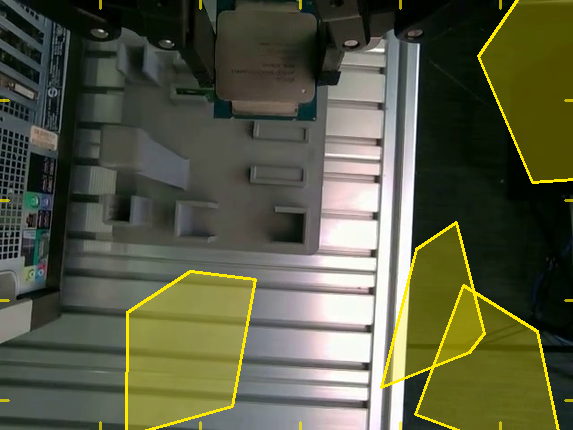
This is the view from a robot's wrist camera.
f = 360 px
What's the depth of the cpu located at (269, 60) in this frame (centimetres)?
~15.0 cm

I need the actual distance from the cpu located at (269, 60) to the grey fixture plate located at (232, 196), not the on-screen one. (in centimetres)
~23.4 cm

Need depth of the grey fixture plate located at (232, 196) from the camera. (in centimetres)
~37.4 cm

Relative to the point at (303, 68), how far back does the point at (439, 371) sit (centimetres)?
~106.6 cm

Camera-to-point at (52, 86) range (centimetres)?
~36.8 cm

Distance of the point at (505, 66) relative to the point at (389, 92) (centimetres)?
~115.2 cm

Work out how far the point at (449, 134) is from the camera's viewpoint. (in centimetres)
~123.5 cm

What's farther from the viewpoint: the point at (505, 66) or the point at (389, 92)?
the point at (505, 66)

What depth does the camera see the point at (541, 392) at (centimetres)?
~122.0 cm

